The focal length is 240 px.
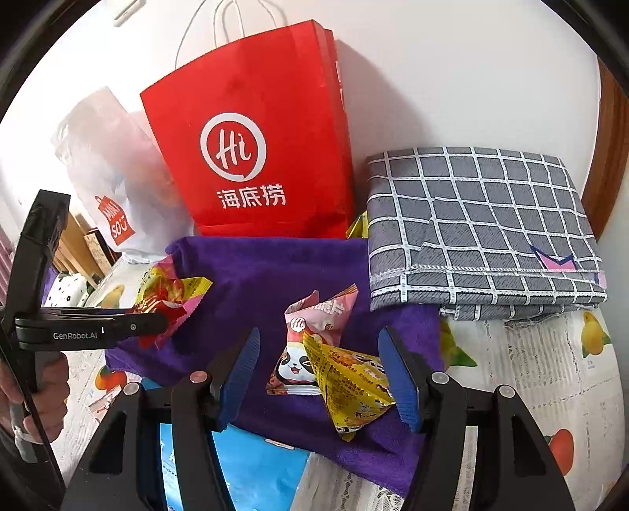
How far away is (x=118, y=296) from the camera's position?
0.319 meters

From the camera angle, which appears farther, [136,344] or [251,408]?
[136,344]

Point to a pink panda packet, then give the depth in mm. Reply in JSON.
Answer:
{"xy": [299, 354], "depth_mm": 163}

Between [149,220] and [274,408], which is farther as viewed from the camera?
[149,220]

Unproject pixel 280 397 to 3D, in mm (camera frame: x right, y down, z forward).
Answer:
(-33, 110, 183)

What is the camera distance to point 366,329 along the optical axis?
218mm

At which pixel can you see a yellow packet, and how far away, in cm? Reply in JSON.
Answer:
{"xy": [350, 385], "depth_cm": 12.0}

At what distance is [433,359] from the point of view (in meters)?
0.154

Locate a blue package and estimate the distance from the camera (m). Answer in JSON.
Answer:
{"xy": [252, 464], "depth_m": 0.102}

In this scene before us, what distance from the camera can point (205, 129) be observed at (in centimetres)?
21.3

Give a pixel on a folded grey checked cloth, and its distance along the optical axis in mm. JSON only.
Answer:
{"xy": [480, 228], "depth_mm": 219}

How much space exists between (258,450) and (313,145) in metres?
0.253

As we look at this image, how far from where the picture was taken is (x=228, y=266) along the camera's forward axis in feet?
1.036

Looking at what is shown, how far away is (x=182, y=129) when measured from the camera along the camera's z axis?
214 mm

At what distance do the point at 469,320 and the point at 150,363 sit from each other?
0.334 m

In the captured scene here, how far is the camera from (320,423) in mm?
160

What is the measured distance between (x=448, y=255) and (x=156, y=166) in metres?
0.411

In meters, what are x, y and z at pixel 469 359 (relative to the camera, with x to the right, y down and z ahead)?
(0.136, 0.083, 0.179)

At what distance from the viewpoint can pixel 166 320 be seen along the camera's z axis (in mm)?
177

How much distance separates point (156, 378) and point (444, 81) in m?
0.474

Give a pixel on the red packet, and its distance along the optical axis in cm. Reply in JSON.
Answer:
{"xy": [165, 291], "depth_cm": 23.3}

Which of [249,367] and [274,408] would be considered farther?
[274,408]
